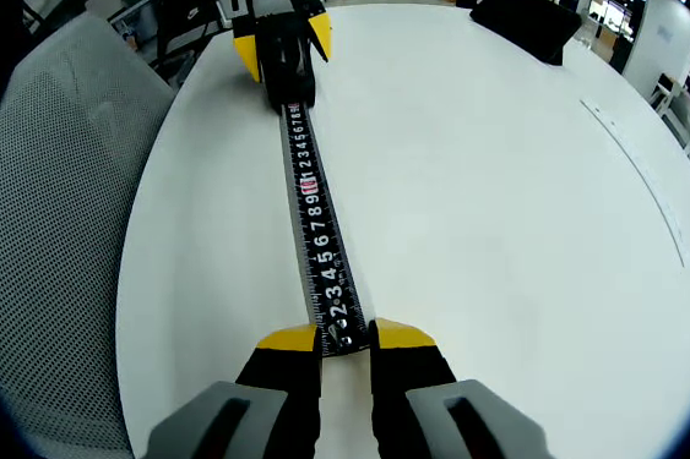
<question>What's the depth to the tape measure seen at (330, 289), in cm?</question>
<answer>around 12.7 centimetres</answer>
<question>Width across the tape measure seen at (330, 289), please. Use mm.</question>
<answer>around 26 millimetres</answer>
